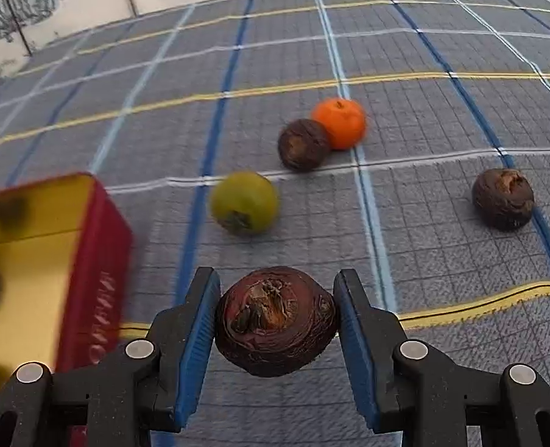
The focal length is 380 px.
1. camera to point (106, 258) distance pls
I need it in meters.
The camera is 0.181 m from point (106, 258).
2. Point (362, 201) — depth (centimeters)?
It's roughly 21.5 cm from the lens.
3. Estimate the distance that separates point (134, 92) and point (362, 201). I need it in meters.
I get 0.268 m.
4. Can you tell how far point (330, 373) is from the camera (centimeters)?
That's 15.5 cm.
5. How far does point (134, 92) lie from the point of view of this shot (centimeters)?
It's 35.1 cm away.
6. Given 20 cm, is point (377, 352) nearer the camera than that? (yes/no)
Yes
